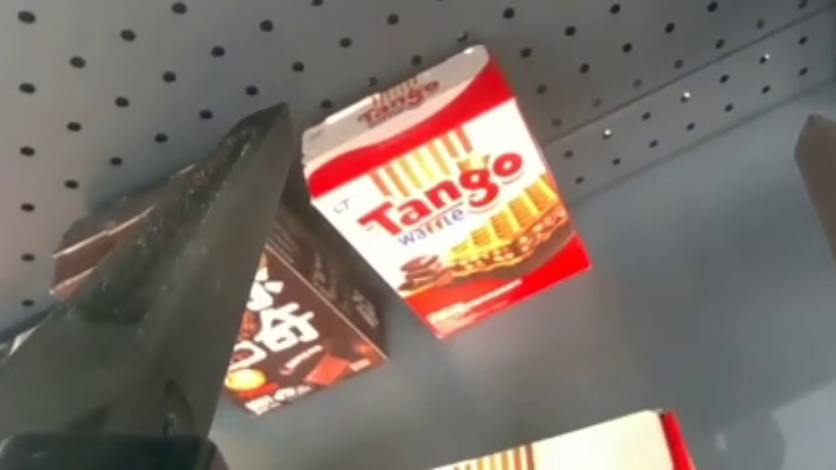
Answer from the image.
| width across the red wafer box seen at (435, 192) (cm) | 9.8 |
